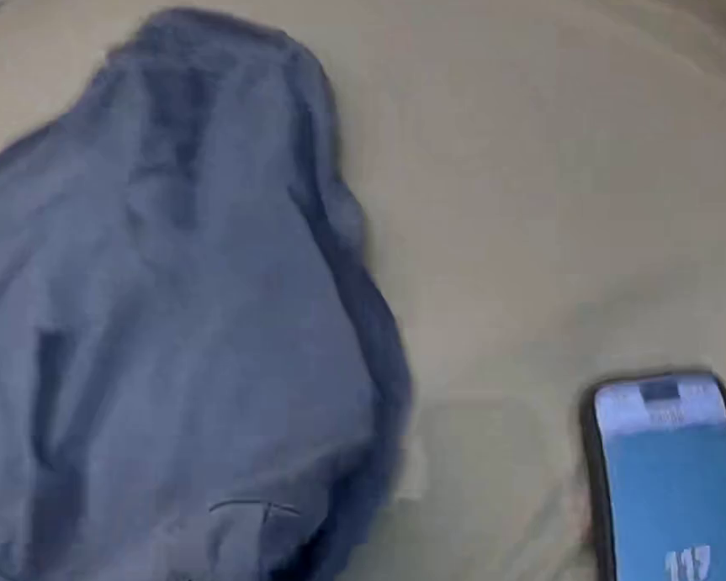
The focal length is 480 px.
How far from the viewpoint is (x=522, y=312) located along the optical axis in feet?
0.704

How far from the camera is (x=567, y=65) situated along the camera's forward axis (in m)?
0.301

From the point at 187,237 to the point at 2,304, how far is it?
0.142 m

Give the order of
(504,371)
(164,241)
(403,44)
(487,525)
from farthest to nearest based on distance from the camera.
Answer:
(403,44)
(164,241)
(504,371)
(487,525)

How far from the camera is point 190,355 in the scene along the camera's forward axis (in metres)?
0.210

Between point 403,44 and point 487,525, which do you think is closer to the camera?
point 487,525

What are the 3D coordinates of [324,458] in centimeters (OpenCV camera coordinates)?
(-1.3, 6.4, 17.5)

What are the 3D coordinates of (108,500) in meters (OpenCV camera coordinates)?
(-0.111, 0.093, 0.177)

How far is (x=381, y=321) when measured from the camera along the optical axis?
21.8 centimetres

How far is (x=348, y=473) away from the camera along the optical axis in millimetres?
177

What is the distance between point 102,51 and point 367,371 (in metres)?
0.486

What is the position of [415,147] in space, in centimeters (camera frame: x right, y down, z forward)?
(3.3, -8.3, 27.5)

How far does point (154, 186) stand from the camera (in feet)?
0.866

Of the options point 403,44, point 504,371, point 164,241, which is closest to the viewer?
point 504,371

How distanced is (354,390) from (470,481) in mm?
60

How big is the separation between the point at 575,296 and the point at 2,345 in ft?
1.046

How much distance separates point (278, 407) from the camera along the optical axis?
0.190 metres

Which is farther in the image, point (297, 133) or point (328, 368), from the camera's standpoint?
point (297, 133)

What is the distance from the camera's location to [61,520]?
0.564ft

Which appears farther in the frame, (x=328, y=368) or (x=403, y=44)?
(x=403, y=44)

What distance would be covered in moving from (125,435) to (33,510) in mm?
62

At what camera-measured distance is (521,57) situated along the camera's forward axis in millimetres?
310

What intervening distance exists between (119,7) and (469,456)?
0.664 metres
